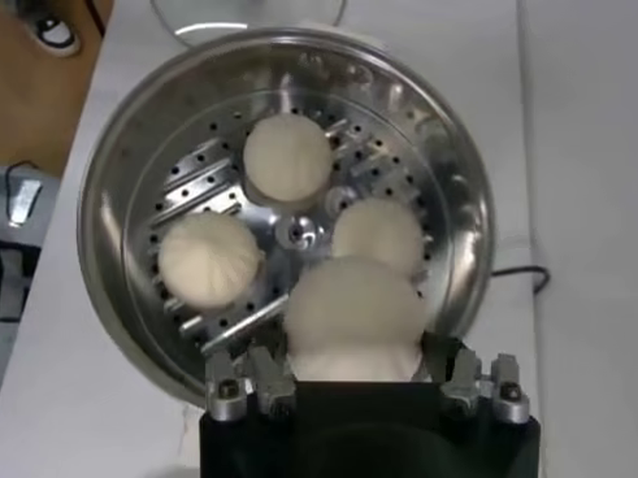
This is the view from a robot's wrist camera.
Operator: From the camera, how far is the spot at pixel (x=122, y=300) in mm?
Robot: It's about 317 millimetres away.
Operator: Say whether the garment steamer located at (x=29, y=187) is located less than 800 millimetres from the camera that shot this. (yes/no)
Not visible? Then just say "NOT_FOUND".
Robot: NOT_FOUND
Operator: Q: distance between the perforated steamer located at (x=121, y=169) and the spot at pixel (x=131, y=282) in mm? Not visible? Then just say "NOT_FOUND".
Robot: 89 millimetres or so.
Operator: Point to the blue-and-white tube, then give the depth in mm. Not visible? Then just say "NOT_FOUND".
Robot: NOT_FOUND
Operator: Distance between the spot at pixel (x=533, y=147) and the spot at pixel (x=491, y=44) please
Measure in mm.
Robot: Around 179 millimetres, point to point.
